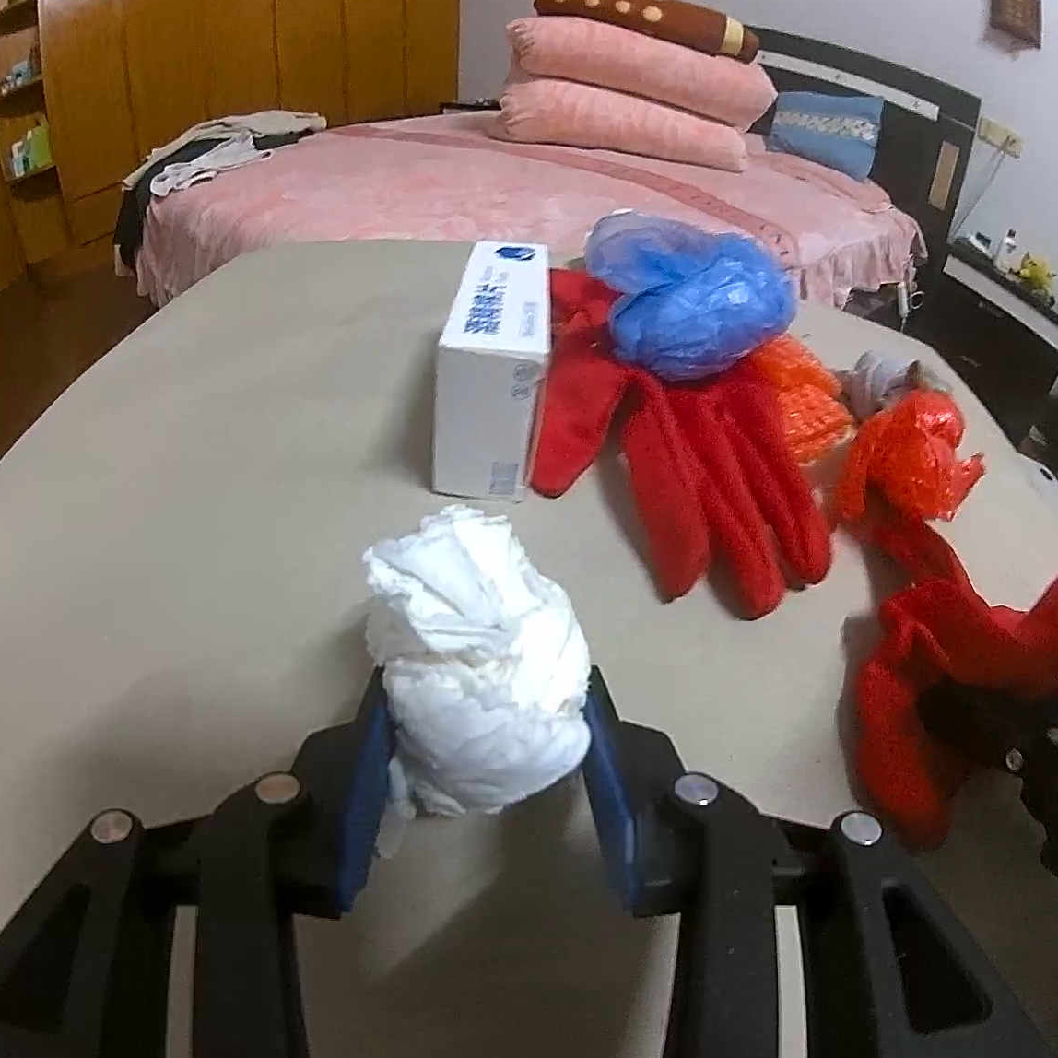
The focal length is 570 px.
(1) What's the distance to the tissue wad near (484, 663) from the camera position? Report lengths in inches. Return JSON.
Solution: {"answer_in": 3.8}
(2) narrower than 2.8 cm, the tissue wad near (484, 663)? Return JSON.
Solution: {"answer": false}
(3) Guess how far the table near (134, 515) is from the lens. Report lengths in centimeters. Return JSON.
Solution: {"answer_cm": 18.1}
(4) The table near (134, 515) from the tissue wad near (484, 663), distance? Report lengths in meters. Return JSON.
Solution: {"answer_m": 0.158}
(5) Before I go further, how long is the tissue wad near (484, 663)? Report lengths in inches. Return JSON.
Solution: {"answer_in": 2.3}
